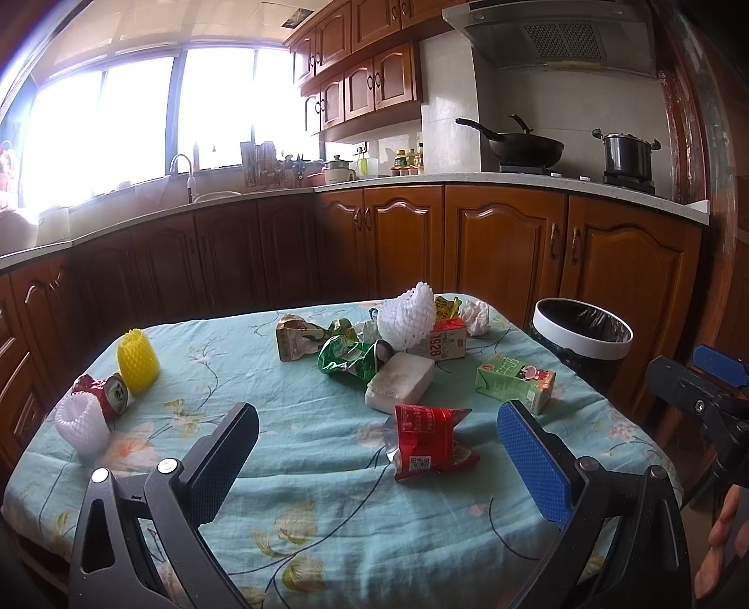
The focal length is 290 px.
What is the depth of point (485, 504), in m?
0.19
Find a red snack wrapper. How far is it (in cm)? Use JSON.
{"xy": [429, 443], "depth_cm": 22.1}
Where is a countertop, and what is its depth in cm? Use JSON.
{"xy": [468, 181], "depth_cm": 91.1}
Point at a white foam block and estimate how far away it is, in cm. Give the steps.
Pixel: (400, 382)
Edges: (382, 367), (419, 399)
Size in pixels = √((419 - 382)² + (399 - 367)²) = 49 px
Actual size ≈ 6.3 cm
Depth = focal length · actual size / size in pixels = 290 · 6.3 / 49 = 37.3 cm
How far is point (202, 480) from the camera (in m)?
0.06
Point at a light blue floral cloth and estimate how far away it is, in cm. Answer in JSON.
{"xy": [300, 473], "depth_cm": 23.8}
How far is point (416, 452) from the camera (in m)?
0.22
